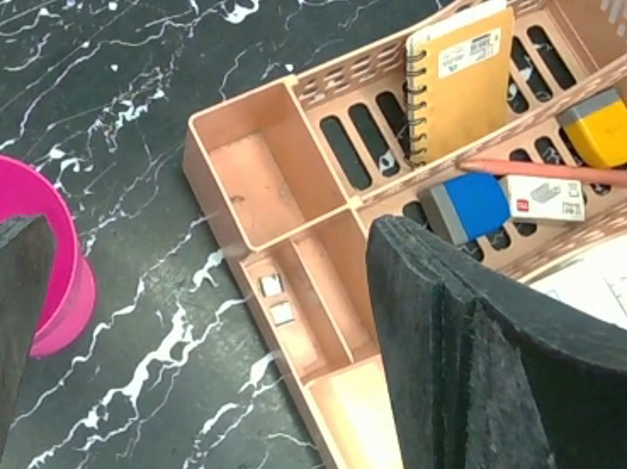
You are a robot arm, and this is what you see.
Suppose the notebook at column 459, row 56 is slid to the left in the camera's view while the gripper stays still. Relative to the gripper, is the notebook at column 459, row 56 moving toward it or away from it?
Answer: toward it
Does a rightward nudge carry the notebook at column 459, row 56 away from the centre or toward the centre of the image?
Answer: away from the centre
